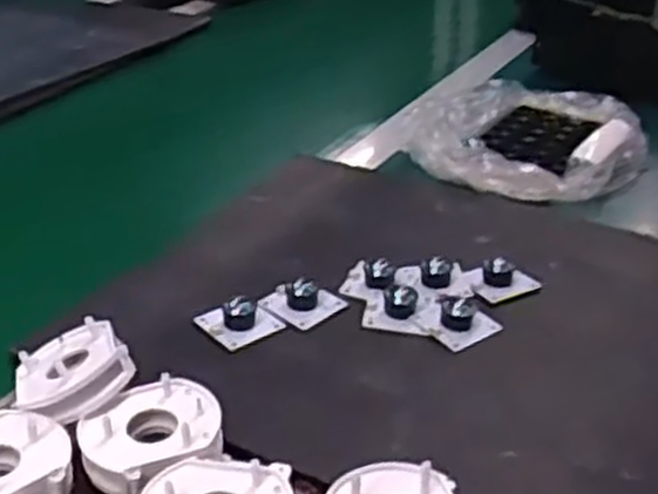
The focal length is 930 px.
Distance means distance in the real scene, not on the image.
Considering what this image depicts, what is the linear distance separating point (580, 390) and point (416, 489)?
154 millimetres

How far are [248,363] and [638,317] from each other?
0.859ft

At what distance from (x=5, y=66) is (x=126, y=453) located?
0.734m

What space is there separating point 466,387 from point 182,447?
0.183 meters

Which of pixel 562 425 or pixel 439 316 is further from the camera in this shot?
pixel 439 316

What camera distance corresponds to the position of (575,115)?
944 millimetres

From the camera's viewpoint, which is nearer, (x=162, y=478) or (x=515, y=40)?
(x=162, y=478)

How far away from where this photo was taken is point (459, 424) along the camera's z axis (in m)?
0.527

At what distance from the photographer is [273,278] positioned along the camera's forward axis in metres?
0.641

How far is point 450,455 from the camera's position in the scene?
0.504m

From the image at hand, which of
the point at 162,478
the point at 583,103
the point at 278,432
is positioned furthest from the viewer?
the point at 583,103

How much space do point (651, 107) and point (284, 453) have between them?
2.282ft

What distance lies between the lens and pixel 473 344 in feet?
1.935

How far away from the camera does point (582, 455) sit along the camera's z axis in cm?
50.3

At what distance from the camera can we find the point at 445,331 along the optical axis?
59.4 cm

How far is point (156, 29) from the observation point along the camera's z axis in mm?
1198

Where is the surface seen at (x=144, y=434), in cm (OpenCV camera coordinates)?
(-9.5, 9.7, 47.9)

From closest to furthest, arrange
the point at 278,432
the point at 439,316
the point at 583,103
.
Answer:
the point at 278,432 < the point at 439,316 < the point at 583,103

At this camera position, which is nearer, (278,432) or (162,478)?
(162,478)

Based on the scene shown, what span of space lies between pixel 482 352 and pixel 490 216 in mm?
200

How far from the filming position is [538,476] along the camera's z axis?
488 millimetres

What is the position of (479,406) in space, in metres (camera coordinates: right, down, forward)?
(0.086, 0.091, 0.540)

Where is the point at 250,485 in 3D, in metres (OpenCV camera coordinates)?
(-0.037, 0.111, 0.433)
